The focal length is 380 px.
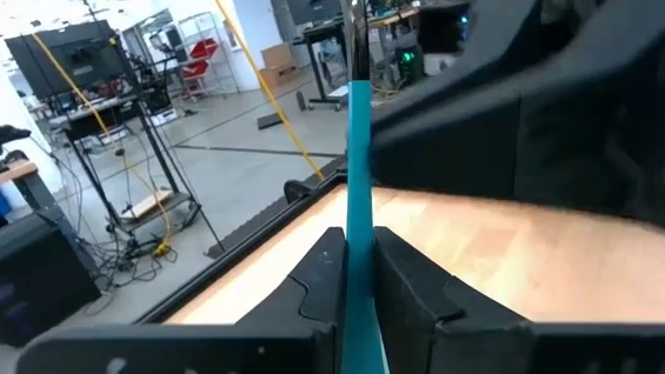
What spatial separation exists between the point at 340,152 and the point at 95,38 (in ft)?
6.706

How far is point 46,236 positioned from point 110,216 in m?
0.645

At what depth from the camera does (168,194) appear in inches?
116.87

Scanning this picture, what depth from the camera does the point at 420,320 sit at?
0.064 m

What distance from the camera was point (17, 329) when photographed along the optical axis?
1.992 m

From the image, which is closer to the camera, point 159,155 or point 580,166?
point 580,166

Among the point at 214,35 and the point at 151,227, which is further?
the point at 214,35

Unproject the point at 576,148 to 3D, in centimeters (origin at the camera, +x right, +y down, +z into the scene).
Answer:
(5.7, -0.9, 9.1)

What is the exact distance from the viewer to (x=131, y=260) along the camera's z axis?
8.292ft

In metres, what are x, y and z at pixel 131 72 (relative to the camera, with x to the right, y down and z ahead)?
(-1.276, -0.726, 2.355)

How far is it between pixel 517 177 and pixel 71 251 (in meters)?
2.587

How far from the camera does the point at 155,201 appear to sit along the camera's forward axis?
284.8 cm

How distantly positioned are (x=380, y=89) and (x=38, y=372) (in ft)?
17.082

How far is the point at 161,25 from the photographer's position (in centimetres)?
543.6

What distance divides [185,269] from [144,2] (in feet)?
14.982

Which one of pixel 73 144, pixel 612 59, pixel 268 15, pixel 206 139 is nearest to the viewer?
pixel 612 59

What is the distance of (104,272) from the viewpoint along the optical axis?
2442 mm

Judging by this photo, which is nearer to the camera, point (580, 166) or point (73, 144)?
point (580, 166)

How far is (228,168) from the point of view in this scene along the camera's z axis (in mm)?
3894

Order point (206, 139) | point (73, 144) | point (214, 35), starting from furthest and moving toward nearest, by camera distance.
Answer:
point (214, 35)
point (206, 139)
point (73, 144)

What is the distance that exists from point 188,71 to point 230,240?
4.283m

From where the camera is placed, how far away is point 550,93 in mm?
86

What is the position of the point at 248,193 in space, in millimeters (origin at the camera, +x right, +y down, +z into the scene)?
(-703, 54, 3173)
